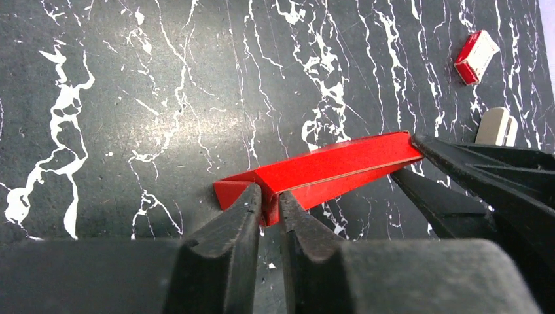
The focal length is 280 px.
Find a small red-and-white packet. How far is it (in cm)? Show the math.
Position in the image: (480, 48)
Endpoints: (462, 48), (488, 64)
Span in pixels = √((488 - 462)² + (64 - 48)²) = 31 px
Real span ≈ 4.1 cm
Distance from the camera = focal length · real span / span in pixels = 280 · 4.1 / 31 = 37.0 cm
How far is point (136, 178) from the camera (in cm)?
19.7
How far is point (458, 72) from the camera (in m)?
0.375
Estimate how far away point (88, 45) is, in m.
0.189
